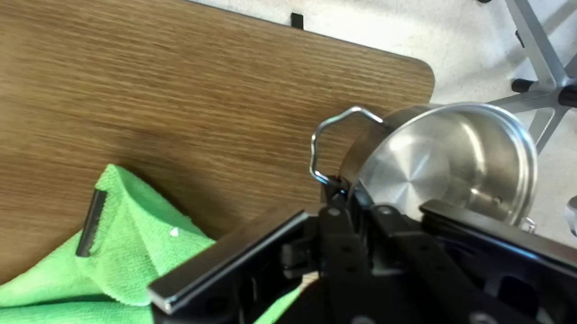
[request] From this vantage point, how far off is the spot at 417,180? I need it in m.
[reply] 0.182 m
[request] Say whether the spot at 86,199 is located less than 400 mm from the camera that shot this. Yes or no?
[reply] yes
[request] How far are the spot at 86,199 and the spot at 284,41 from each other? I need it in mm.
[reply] 163 mm
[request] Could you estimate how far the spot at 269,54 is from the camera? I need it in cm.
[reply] 19.7 cm
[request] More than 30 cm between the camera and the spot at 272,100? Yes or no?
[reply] no
